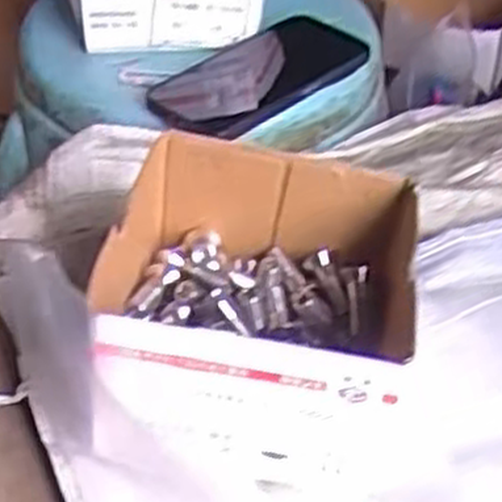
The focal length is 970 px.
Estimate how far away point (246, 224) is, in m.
0.408
